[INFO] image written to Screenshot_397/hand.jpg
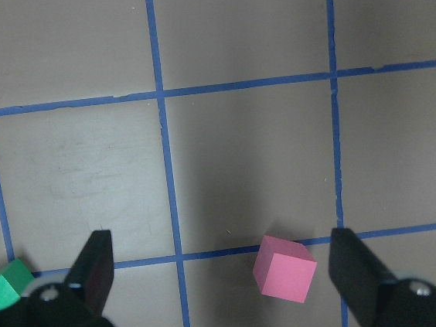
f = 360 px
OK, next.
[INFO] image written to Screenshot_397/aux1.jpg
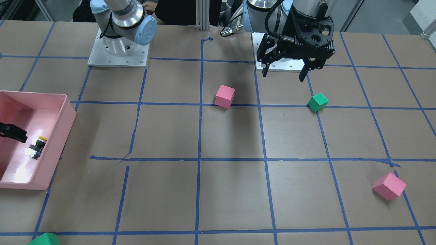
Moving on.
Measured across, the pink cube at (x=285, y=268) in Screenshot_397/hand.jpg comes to eight centimetres.
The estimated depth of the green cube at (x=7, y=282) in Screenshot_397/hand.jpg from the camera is forty-seven centimetres.
